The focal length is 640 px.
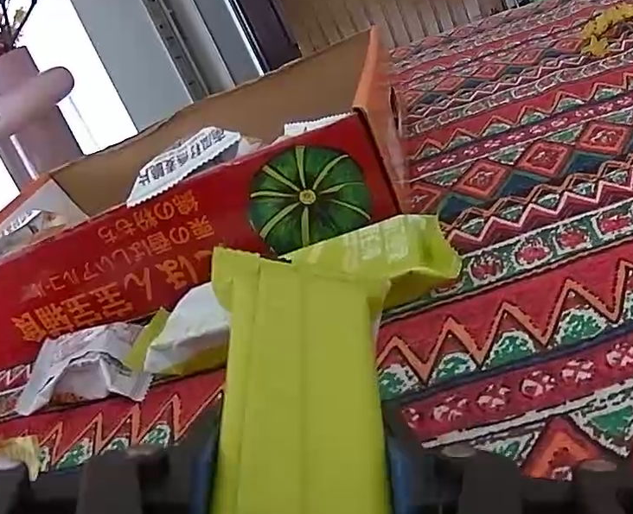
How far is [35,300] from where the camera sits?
1.125 ft

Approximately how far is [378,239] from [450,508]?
0.188 m

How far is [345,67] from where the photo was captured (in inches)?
18.87

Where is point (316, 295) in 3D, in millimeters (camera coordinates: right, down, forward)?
(0, 9, 153)

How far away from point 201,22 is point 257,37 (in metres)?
0.941

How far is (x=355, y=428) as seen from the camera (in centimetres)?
11.5

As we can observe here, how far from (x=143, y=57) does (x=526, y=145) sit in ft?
10.602

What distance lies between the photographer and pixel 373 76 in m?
0.323

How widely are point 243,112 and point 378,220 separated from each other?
0.250m

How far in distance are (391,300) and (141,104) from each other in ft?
10.048

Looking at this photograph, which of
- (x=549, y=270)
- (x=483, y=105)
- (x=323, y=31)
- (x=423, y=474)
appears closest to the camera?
(x=423, y=474)

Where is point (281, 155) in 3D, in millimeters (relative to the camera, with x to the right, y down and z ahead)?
(-15, -45, 283)

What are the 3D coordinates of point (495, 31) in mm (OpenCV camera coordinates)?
(188, -237, 628)

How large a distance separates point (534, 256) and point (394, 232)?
2.36 inches

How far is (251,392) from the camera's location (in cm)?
12.0

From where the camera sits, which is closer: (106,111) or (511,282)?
(511,282)

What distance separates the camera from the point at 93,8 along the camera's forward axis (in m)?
2.871

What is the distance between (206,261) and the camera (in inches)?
12.45

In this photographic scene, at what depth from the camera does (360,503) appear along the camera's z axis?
0.327 ft

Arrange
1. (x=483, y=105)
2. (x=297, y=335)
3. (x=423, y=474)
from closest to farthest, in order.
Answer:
(x=423, y=474) < (x=297, y=335) < (x=483, y=105)

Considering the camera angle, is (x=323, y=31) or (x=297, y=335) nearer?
(x=297, y=335)

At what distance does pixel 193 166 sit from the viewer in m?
0.295

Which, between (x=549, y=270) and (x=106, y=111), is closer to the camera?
(x=549, y=270)
